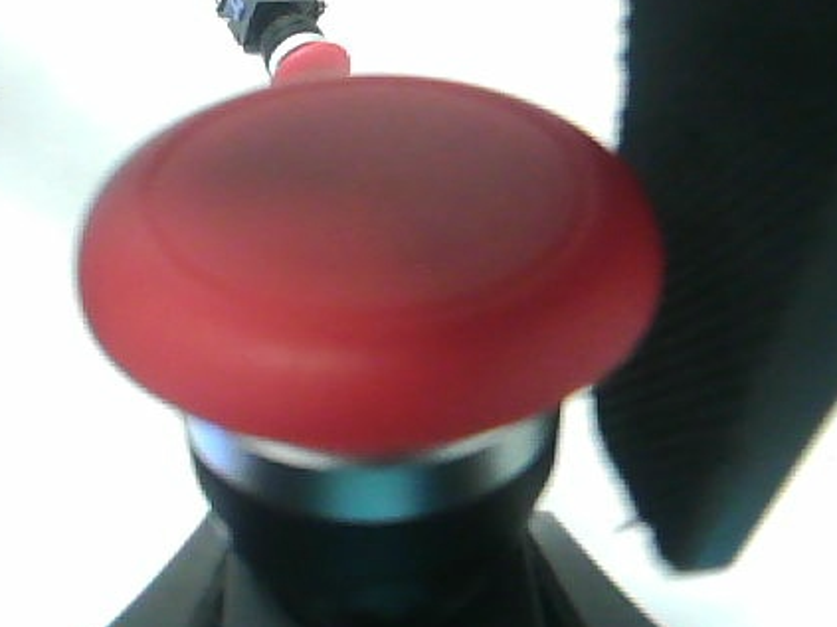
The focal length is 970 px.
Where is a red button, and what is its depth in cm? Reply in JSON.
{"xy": [365, 266], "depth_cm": 6.0}
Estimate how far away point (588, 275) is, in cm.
6.3
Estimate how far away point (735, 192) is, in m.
0.073
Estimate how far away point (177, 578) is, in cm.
9.5
